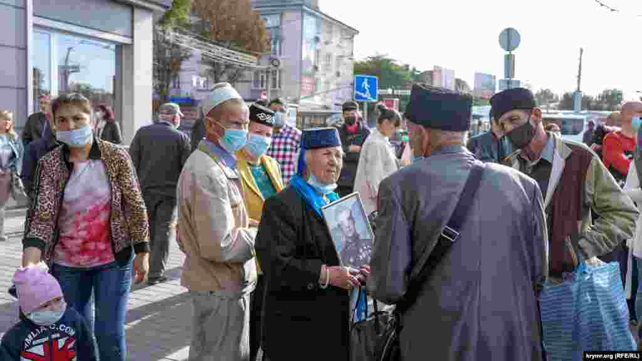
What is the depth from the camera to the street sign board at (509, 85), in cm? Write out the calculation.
Edges: (498, 85), (520, 81)
True size parallel to the image plane ≈ 35.4 cm
Size in the image = √((520 − 498)² + (85 − 81)²) = 22 px
Focal length ≈ 630 px
Distance = focal length × true size / size in the image = 630 × 35.4 / 22 = 1013.7 cm
